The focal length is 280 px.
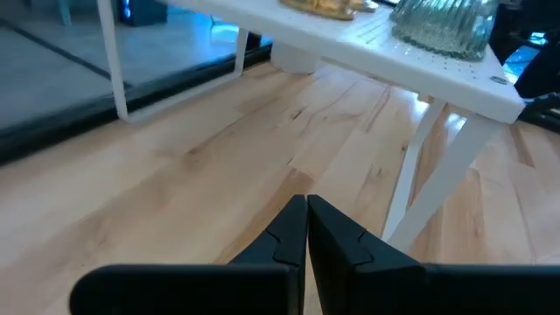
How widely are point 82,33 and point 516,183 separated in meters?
3.54

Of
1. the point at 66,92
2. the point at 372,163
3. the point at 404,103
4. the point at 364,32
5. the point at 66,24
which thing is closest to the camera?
the point at 364,32

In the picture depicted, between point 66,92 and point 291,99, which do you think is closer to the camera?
point 291,99

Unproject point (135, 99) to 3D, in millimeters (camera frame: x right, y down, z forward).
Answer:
(-179, -75, 345)

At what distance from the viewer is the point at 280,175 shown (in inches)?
12.15

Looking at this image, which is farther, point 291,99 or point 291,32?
point 291,99

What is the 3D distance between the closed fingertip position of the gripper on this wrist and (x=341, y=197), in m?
0.20

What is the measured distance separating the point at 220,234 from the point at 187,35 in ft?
11.64

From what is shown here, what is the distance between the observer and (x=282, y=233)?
0.239ft

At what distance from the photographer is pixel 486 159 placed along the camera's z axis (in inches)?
16.93

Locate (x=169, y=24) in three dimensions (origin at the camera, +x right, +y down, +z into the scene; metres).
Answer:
(-1.379, -1.661, 3.450)

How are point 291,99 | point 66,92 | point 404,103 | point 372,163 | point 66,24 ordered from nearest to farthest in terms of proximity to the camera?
1. point 372,163
2. point 291,99
3. point 404,103
4. point 66,92
5. point 66,24

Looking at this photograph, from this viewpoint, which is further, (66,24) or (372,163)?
(66,24)

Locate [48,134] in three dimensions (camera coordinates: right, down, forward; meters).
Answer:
(-0.227, -0.025, 0.272)

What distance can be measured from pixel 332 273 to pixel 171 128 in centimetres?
30.8

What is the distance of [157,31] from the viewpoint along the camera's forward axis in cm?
318.7

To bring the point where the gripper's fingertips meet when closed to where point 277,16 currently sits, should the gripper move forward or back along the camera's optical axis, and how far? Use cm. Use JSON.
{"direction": "forward", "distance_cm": 8.3}

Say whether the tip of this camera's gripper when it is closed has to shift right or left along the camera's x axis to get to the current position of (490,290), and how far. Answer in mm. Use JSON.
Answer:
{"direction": "right", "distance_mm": 16}

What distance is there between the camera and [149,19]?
10.881 ft

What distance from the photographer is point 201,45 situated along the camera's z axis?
10.207ft

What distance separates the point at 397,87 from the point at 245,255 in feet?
2.06

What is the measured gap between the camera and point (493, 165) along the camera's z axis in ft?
1.38

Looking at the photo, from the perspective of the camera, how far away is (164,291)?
1.41 inches

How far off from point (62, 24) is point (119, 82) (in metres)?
3.54

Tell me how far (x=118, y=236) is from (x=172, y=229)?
3.9cm

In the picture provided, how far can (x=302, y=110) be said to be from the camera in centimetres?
43.6

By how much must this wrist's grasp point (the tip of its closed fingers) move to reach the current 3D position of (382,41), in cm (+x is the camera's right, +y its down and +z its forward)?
(5.9, -10.0, 8.2)
